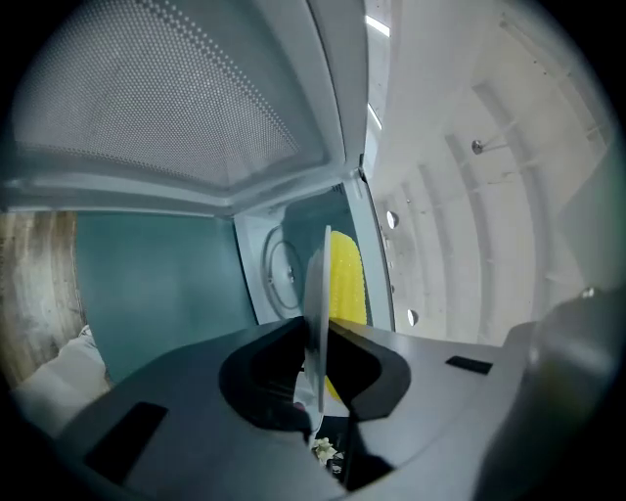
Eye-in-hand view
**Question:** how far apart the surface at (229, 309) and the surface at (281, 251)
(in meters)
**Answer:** 0.161 meters

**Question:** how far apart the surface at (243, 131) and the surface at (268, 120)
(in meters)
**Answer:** 0.022 meters

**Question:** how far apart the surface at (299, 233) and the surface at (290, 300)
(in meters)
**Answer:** 0.186 meters

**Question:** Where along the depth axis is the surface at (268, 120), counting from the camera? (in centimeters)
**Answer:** 8.7 centimeters

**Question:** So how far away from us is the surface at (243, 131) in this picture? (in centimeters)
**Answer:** 9.1 centimeters

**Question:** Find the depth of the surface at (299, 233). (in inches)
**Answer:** 16.2 inches

